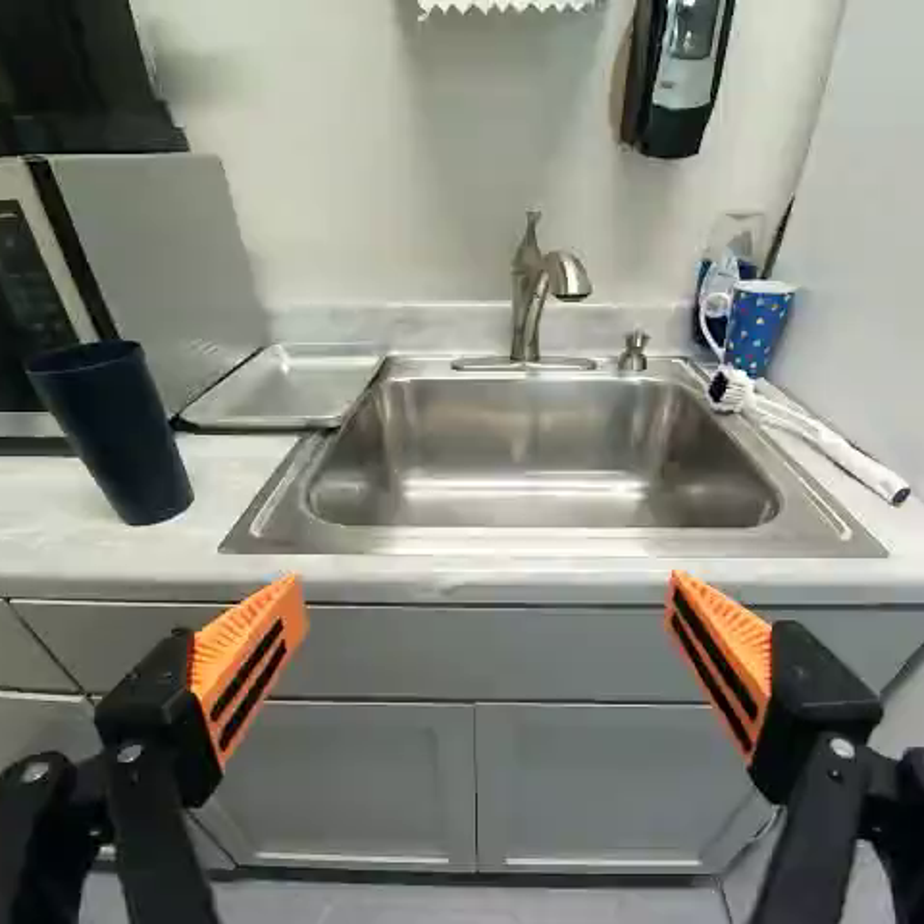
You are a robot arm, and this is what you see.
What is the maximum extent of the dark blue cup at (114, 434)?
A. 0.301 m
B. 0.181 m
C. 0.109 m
B
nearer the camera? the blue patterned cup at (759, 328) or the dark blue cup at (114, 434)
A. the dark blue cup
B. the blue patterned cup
A
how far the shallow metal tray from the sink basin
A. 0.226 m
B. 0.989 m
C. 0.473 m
C
